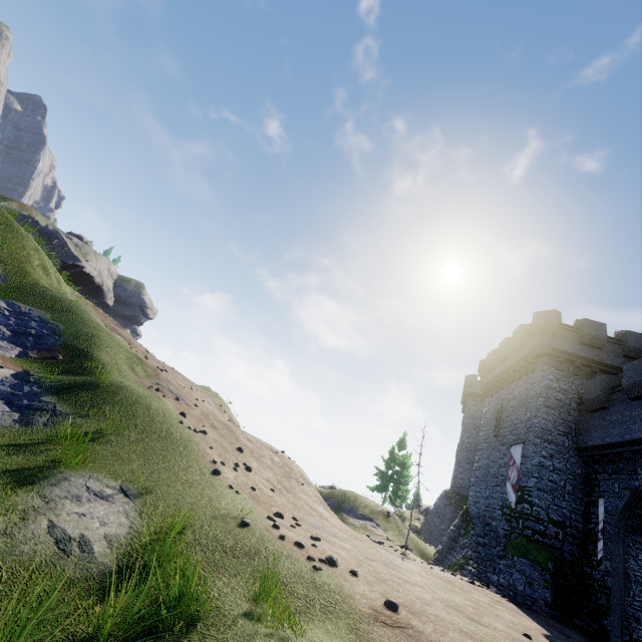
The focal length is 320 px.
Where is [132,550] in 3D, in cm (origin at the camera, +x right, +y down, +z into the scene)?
(-322, 393, 550)

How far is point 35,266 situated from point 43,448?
18025 millimetres

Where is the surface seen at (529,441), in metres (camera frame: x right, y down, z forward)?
(12.93, 7.51, 19.94)

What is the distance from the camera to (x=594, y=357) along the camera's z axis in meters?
20.9

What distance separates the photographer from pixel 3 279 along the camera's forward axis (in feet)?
54.7

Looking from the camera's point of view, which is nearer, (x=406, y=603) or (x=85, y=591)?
(x=85, y=591)

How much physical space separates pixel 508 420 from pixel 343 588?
22.2 metres

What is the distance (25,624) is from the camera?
355cm

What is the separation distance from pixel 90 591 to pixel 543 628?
14366 mm

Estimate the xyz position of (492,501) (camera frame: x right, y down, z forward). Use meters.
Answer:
(11.82, 12.45, 22.19)

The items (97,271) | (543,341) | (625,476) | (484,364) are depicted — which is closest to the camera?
(625,476)

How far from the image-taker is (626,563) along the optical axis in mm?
14531

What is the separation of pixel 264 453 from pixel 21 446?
10930 mm

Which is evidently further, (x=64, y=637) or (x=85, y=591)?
(x=85, y=591)

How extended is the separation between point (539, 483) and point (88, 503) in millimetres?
21584

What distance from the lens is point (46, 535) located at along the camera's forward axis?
5.05 metres

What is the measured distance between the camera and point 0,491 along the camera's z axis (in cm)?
543

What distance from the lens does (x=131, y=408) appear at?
1084 centimetres

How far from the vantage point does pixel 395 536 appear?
83.3 feet

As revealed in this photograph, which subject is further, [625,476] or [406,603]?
[625,476]

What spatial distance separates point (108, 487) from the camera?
22.5ft

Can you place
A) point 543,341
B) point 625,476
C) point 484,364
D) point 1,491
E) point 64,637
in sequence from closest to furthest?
point 64,637 < point 1,491 < point 625,476 < point 543,341 < point 484,364

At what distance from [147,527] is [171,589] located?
2.05 m
